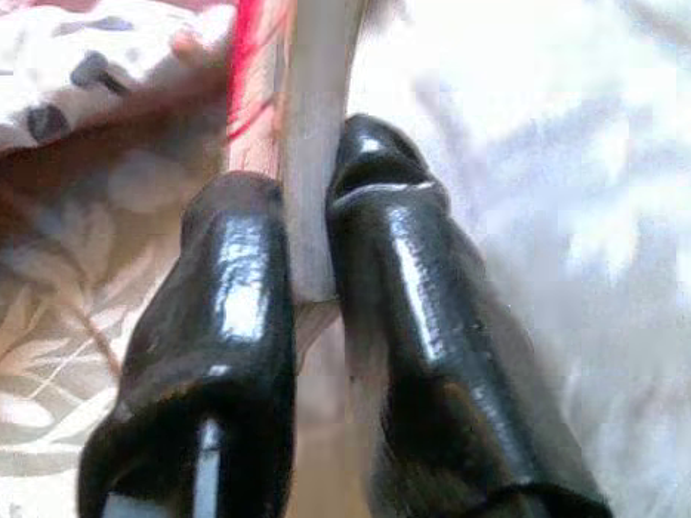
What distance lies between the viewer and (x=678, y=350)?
20.9cm

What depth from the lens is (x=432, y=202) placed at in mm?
72

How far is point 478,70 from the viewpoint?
30.1cm

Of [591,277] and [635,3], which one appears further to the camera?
[635,3]

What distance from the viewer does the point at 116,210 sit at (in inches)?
10.98

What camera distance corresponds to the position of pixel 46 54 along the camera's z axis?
0.256m

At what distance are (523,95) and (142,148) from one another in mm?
190

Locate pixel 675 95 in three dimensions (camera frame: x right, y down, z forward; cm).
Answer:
(14.4, -7.2, 27.0)

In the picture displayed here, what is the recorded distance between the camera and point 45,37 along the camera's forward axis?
0.864 ft

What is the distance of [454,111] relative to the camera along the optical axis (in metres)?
0.288

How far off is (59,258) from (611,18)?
295 mm

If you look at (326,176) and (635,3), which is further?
(635,3)

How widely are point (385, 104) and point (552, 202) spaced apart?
0.098 meters

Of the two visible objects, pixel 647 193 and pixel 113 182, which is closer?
pixel 647 193

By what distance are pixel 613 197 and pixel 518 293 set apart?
5.9cm

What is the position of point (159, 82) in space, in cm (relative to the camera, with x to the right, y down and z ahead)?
(-9.4, -8.9, 28.8)

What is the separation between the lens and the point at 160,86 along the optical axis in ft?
0.954

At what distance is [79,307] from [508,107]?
21.7 centimetres

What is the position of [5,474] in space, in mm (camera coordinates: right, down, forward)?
(-131, 83, 217)

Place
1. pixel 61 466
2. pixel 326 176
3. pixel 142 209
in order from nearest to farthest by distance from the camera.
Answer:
pixel 326 176, pixel 61 466, pixel 142 209

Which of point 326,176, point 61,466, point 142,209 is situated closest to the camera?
point 326,176

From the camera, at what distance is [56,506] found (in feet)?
0.693

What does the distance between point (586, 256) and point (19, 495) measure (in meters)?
0.232
